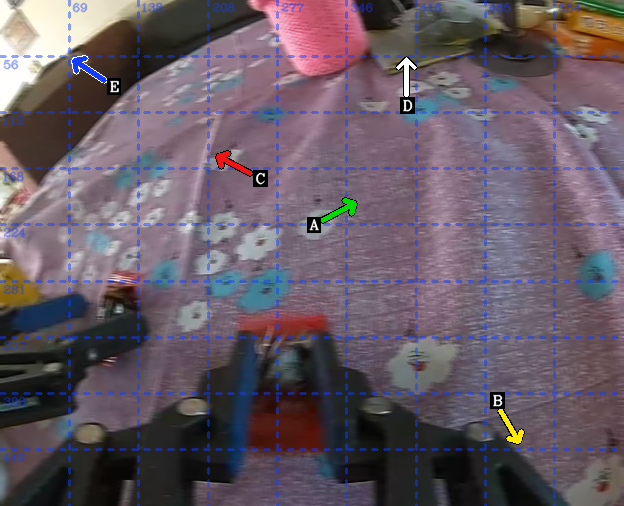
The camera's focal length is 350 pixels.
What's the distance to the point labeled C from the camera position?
Approx. 0.246m.
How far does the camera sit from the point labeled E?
Approx. 1.079m.
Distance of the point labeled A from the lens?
Approx. 0.177m.
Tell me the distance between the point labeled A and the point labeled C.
Approx. 0.124m.
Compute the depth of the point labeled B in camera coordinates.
Approx. 0.090m.
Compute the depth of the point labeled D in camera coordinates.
Approx. 0.248m.
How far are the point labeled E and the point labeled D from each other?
Approx. 1.563m.
